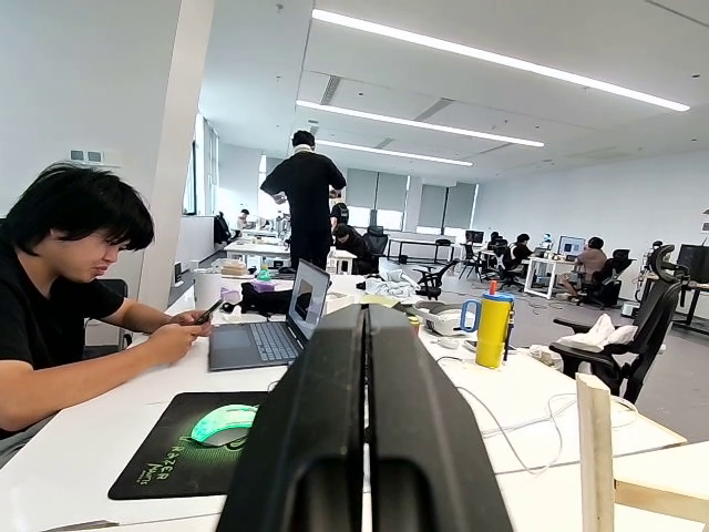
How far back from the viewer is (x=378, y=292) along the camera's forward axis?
1.70m

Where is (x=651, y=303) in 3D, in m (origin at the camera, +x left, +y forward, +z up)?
(-1.230, 1.425, -0.050)

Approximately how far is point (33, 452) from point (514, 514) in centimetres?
70.0

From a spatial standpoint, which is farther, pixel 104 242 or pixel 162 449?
pixel 104 242

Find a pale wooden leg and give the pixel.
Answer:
(594, 443)

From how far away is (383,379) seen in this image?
6.5cm

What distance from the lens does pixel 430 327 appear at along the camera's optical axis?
1.25 m

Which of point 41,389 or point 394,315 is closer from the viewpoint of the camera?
point 394,315

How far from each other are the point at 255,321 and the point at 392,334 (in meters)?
1.14

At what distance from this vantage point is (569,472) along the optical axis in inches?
21.72

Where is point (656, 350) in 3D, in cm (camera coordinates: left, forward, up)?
(-128.0, 145.9, -25.9)

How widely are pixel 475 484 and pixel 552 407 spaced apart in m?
0.85

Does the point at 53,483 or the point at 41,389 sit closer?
the point at 53,483

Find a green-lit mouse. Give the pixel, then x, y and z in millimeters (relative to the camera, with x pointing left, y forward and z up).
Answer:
(225, 423), at (226, 558, -220)

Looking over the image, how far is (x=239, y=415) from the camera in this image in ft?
1.91

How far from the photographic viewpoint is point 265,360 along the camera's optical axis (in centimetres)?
85.3

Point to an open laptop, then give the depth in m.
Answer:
(271, 333), 1.040 m

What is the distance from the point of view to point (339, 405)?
0.198ft

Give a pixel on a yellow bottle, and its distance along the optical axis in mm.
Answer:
(494,330), 930 mm

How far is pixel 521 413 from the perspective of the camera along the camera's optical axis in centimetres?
72.2

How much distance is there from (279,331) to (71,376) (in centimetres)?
51.8
